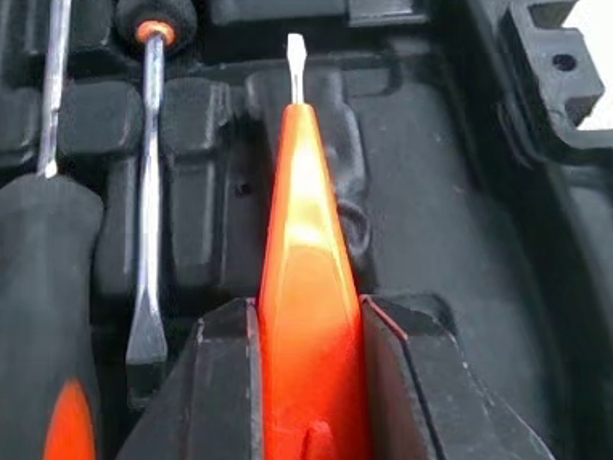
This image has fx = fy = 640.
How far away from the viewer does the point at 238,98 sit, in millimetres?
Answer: Depth: 145 millimetres.
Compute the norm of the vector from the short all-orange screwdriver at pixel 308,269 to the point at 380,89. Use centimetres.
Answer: About 8.0 centimetres apart.
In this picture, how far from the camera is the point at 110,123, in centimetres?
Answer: The depth is 13.6 centimetres.
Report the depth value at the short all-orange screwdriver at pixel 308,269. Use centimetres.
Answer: About 9.3 centimetres from the camera.
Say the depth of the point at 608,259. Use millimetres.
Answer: That's 124 millimetres.
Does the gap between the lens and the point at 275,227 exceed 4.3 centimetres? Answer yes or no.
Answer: yes
